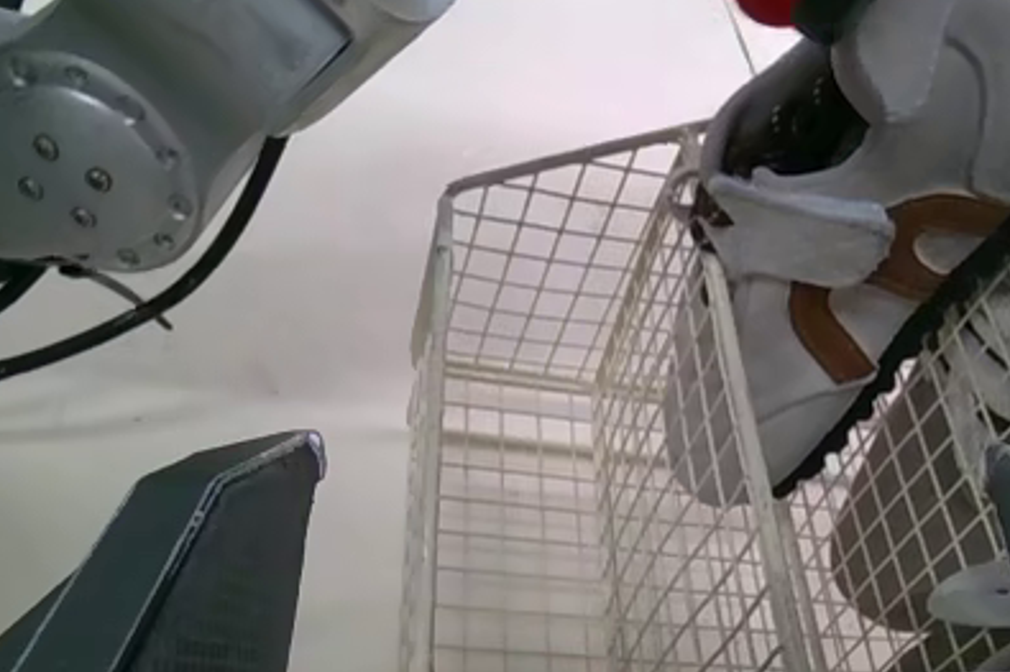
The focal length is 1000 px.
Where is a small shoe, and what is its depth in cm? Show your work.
Position in the image: (888, 164)
Endpoints: (751, 84), (975, 291)
Apparent size = √((975 − 751)² + (291 − 84)²) = 305 px
Actual size ≈ 7.1 cm
Depth = focal length × actual size / apparent size = 1000 × 7.1 / 305 = 23.3 cm
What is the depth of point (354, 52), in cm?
19.5
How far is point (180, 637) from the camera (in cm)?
6.7
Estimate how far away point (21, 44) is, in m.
0.193
